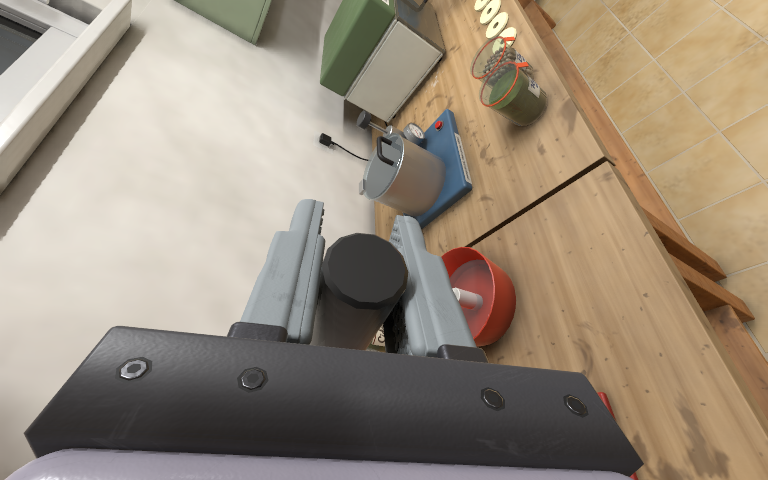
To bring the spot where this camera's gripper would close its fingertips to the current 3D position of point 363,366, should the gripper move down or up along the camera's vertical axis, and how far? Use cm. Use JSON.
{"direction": "down", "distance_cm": 2.6}

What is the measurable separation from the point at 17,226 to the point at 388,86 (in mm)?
987

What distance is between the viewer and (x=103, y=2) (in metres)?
0.97

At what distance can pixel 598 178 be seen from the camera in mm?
549

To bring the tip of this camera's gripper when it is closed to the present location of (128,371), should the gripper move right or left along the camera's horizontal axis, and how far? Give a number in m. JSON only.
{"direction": "left", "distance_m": 0.026}

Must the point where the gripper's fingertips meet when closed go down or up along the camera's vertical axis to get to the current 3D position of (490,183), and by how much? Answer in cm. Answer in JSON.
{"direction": "up", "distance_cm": 12.1}

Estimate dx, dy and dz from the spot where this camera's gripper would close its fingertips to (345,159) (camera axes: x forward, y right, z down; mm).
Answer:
(1098, -127, -291)

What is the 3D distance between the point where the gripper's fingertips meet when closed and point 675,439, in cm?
47.1

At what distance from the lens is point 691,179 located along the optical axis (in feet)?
3.86

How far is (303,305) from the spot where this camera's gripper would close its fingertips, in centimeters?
6.8

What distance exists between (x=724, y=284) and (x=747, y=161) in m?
0.40

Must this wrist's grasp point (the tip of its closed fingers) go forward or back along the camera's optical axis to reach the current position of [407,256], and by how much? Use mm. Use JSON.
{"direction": "back", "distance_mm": 32}

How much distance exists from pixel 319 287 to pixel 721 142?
1570 mm

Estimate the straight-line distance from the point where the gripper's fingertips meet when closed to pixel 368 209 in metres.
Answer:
1.04

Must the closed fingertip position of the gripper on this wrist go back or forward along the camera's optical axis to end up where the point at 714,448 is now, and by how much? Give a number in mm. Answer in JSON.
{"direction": "forward", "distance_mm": 206}

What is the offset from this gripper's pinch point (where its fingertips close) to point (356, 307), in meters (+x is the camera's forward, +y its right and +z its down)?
(-0.059, 0.005, 0.020)

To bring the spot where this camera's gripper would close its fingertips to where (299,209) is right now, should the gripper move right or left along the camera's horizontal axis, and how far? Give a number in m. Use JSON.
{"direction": "left", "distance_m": 0.019}

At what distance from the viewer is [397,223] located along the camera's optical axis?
5.63 inches

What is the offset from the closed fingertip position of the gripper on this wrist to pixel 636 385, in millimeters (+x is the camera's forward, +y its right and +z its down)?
(277, 329, 184)

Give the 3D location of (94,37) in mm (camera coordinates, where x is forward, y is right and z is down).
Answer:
(808, -681, -476)
